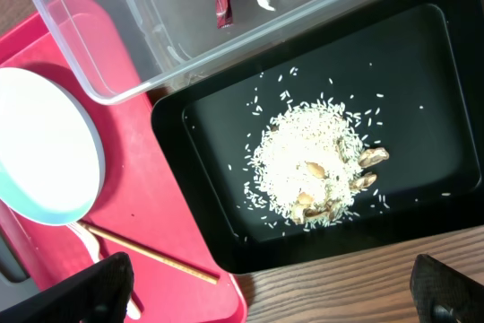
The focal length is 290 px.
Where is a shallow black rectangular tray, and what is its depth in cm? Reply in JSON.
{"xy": [212, 242], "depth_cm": 29.5}
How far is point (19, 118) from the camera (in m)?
0.34
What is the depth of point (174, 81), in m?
0.28
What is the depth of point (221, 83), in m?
0.27
